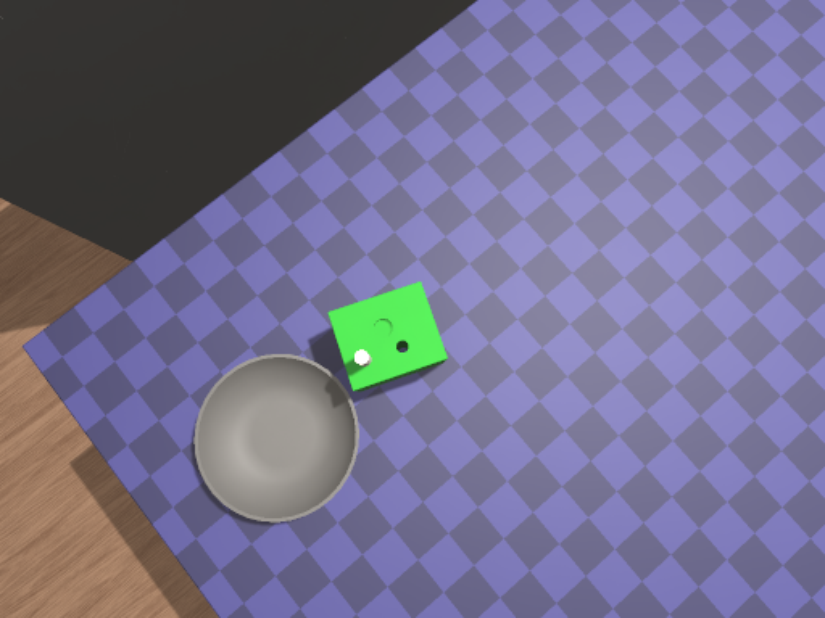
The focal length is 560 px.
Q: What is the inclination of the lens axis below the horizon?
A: 81°
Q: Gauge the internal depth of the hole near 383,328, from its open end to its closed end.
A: 0.3 cm
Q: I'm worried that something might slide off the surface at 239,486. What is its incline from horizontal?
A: 44°
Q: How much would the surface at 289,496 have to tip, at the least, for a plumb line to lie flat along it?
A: 49°
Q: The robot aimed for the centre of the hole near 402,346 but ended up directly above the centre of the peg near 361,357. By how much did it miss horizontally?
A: 3.2 cm
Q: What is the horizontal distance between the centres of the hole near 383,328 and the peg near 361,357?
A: 2.9 cm
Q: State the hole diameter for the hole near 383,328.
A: 1.5 cm
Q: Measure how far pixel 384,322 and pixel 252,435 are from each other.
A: 16.4 cm
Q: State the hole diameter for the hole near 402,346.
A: 1.0 cm
